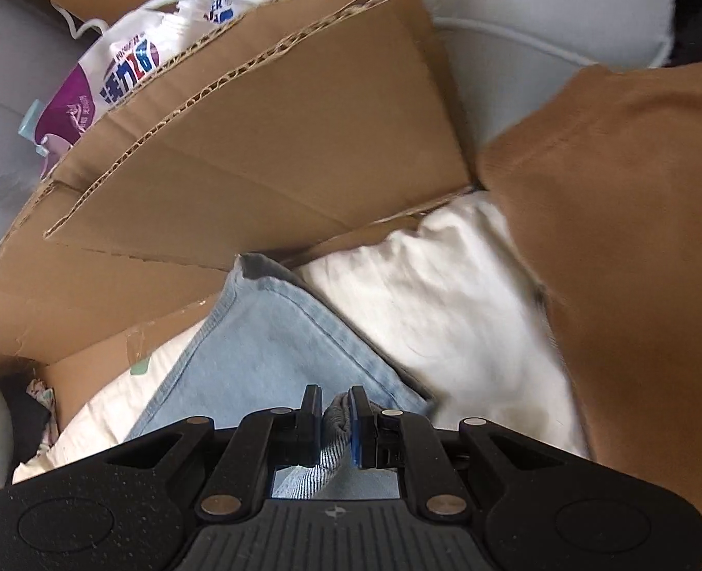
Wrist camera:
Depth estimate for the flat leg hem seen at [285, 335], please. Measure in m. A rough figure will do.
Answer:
0.30 m
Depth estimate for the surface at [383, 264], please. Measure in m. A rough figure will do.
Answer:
0.25 m
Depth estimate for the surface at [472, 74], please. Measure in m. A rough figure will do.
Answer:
0.18 m
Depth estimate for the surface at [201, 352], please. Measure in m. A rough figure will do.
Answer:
0.34 m
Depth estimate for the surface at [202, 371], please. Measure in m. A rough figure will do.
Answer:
0.33 m
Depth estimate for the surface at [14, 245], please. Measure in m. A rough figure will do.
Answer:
0.19 m
